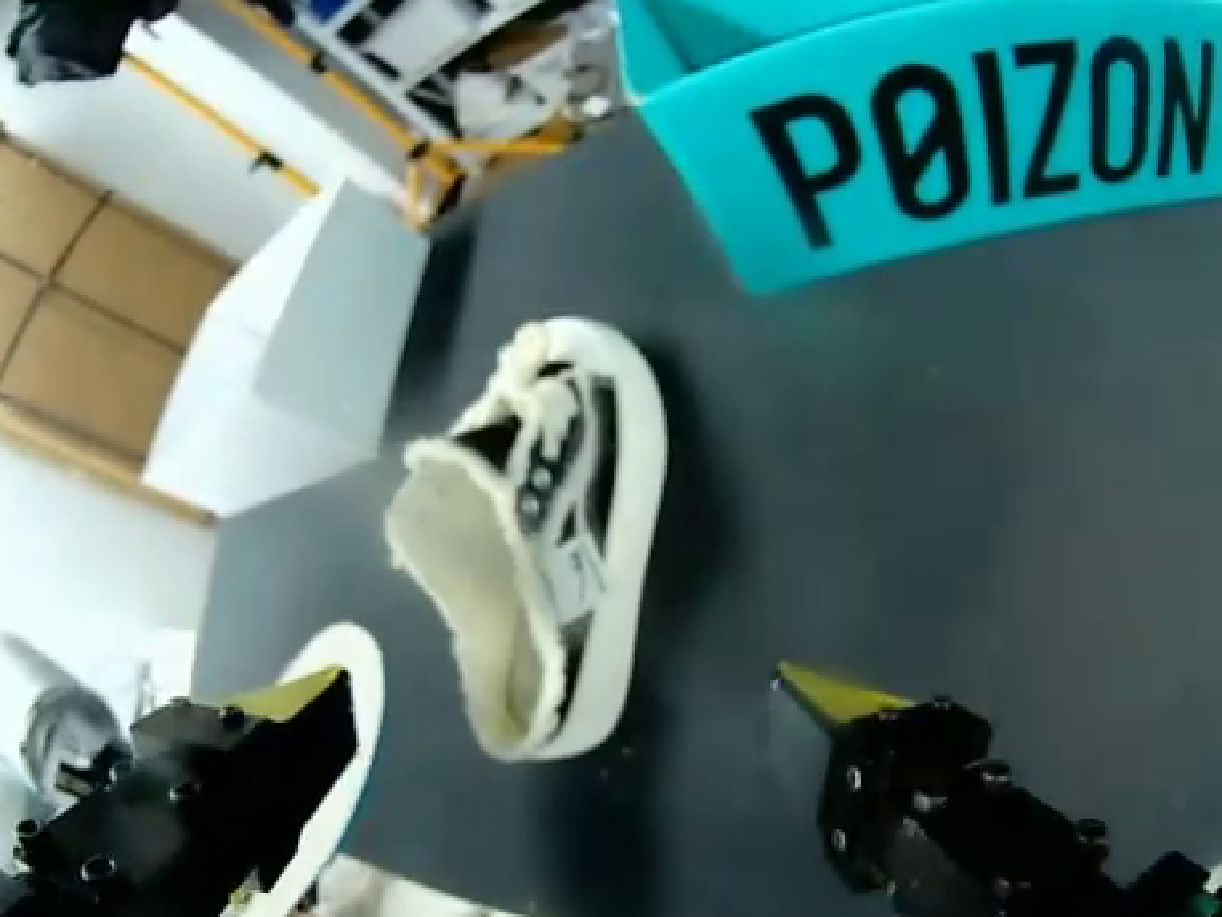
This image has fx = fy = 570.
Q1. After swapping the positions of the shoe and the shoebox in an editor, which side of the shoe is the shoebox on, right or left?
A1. left

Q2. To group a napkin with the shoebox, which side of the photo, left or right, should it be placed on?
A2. right

